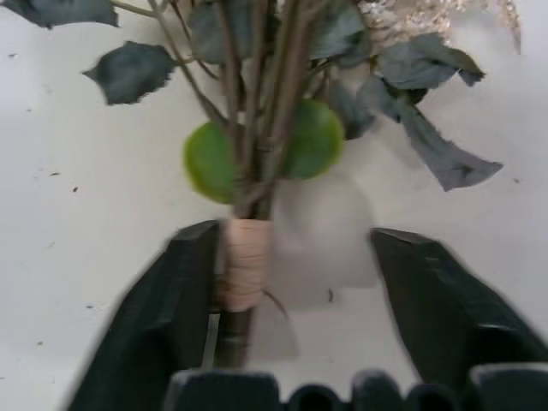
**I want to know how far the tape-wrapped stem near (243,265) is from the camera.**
9.6 centimetres

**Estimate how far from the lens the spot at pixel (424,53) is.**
10.3 centimetres

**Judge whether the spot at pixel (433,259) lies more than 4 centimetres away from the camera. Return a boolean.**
true

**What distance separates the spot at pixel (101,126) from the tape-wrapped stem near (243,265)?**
6.8 centimetres

